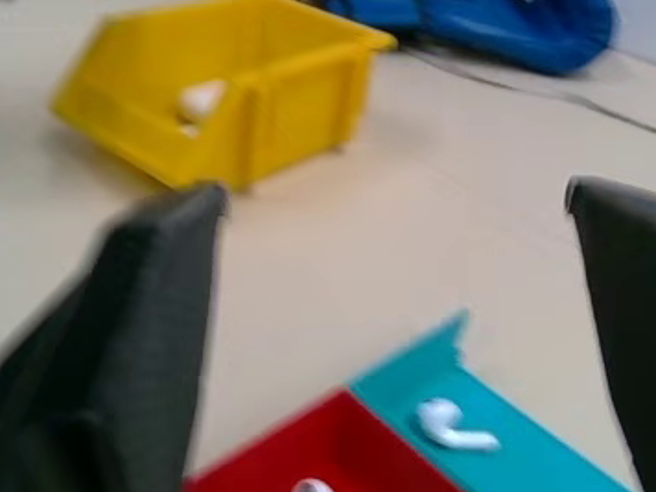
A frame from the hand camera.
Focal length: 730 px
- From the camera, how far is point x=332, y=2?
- 0.722 meters
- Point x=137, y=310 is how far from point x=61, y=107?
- 0.409 meters
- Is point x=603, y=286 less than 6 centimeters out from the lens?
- No
